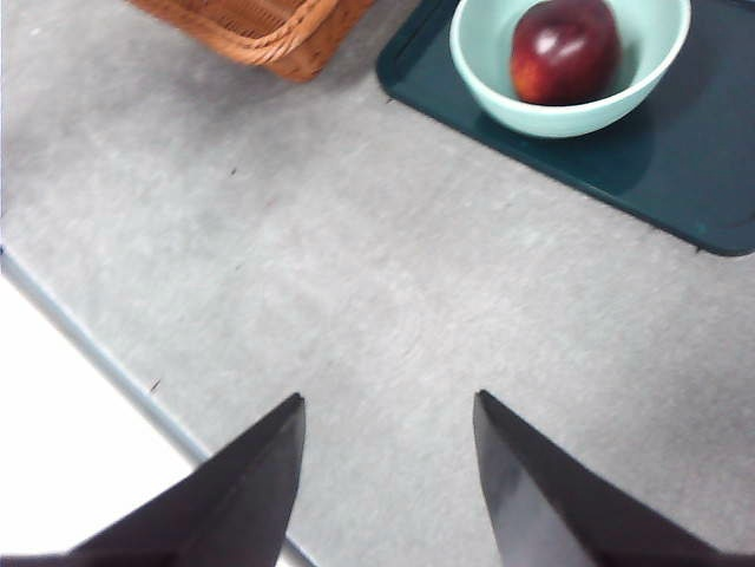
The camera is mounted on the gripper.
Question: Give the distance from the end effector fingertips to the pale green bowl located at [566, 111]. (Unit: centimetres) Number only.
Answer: 20.5

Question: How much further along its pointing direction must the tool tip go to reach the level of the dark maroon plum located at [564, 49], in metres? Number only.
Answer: 0.201

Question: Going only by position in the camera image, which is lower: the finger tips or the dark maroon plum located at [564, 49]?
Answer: the finger tips

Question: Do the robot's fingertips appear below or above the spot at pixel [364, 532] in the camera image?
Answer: above

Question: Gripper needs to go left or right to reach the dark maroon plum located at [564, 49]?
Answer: right

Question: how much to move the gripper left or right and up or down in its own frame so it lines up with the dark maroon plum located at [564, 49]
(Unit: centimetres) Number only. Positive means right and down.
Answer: 9.3, -8.5

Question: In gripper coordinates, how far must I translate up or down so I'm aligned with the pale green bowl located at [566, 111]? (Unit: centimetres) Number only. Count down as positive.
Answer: -5.5

